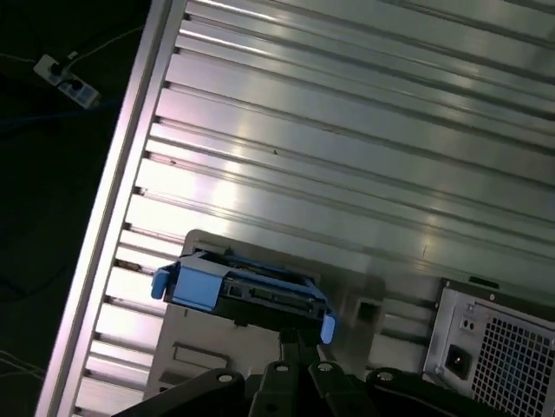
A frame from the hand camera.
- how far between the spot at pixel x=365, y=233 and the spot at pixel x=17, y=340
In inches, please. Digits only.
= 51.6
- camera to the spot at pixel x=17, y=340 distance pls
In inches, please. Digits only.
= 45.4
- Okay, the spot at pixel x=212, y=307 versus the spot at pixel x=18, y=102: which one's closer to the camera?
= spot at pixel x=212, y=307
